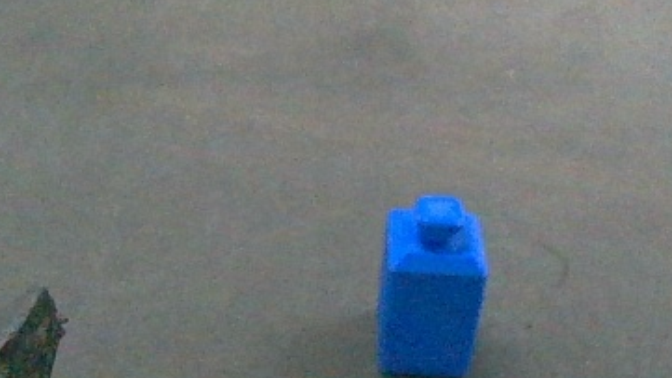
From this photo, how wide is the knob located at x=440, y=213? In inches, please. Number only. 0.8
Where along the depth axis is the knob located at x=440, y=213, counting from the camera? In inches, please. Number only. 13.5
